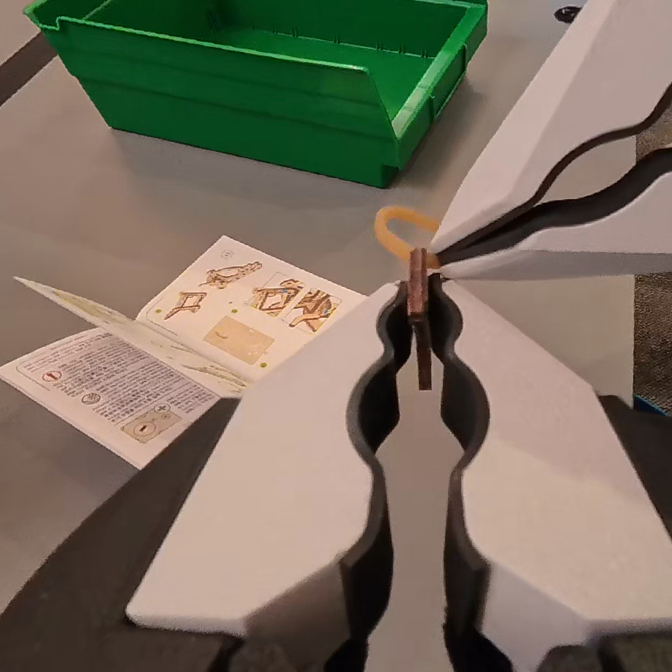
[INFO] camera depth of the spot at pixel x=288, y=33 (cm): 60.7
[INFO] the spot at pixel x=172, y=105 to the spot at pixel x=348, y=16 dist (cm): 19.8
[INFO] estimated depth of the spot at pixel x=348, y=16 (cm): 55.9
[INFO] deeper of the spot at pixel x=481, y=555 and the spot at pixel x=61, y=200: spot at pixel x=61, y=200
